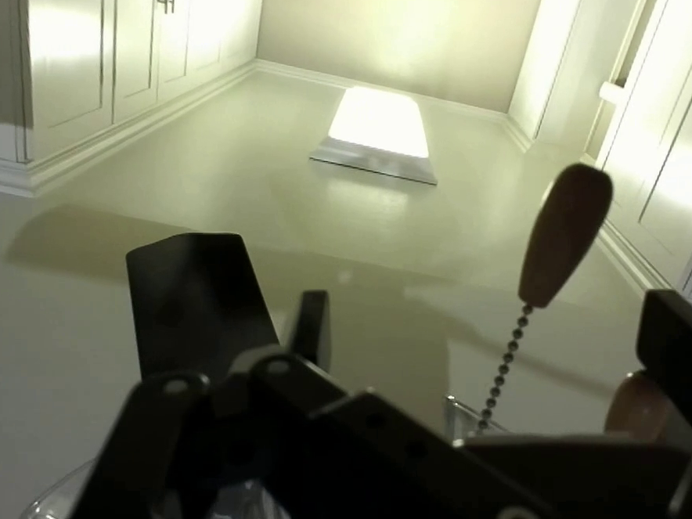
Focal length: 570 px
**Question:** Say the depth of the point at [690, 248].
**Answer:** About 155.4 centimeters from the camera.

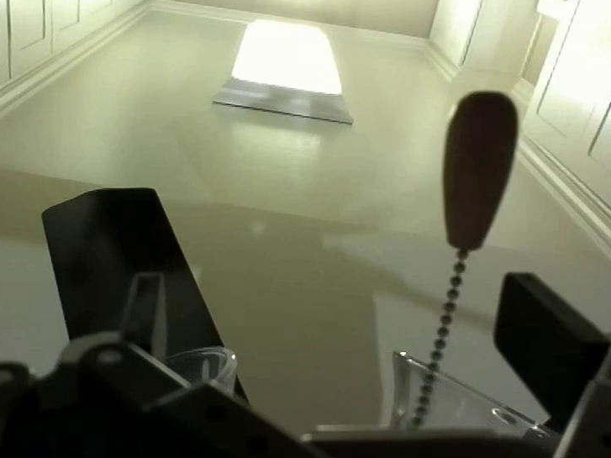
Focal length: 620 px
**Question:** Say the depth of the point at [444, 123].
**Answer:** About 260.1 centimeters from the camera.

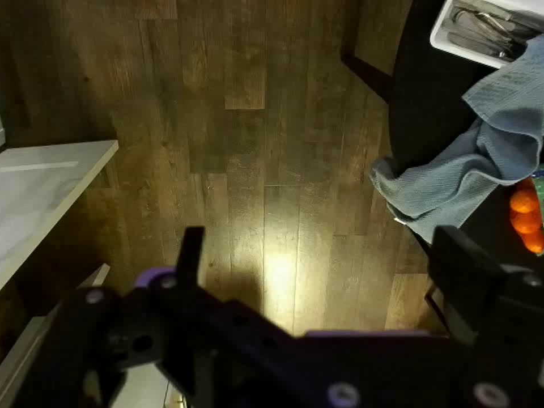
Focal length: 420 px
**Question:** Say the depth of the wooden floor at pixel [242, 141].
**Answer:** About 143.2 centimeters from the camera.

